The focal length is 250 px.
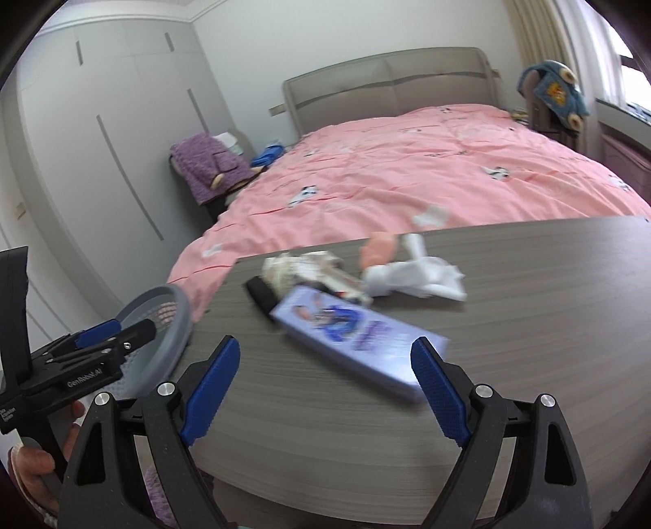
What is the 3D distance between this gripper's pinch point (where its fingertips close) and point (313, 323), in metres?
0.079

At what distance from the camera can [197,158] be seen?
1.265m

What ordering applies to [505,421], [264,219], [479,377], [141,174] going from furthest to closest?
[141,174] > [264,219] > [479,377] > [505,421]

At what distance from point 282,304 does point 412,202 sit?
37.3 cm

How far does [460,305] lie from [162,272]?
5.280 ft

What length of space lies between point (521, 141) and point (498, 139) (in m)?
0.123

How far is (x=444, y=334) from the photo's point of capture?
0.192 m

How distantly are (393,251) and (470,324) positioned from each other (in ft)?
0.366

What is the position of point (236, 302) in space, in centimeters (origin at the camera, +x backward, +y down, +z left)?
(-31.7, 4.0, 12.0)

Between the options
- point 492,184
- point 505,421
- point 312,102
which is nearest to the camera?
point 505,421

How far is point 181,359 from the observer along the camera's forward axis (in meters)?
0.265

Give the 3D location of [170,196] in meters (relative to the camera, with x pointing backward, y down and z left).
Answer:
(-1.420, -0.521, 1.067)

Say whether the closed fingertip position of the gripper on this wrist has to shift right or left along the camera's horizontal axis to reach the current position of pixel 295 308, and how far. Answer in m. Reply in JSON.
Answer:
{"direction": "left", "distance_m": 0.029}

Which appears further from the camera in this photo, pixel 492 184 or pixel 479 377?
pixel 492 184

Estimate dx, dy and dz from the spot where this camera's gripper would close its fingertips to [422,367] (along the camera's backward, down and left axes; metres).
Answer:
(0.031, 0.005, -0.041)

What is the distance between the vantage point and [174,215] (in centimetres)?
145.4

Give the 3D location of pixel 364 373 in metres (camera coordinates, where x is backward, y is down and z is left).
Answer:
(-0.179, 0.077, -0.029)

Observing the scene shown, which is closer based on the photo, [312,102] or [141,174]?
[141,174]

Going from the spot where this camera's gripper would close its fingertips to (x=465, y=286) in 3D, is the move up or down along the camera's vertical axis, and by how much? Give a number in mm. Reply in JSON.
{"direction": "up", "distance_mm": 23}

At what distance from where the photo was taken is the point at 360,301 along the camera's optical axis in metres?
0.217

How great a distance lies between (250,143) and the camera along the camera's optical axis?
1.921 metres

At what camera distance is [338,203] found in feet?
1.995

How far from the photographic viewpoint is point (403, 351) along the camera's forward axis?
0.161 metres

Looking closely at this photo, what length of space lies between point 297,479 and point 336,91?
7.616 ft

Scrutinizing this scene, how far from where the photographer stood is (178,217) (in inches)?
58.60

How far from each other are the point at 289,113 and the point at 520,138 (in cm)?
201.9

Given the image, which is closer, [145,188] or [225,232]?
[225,232]
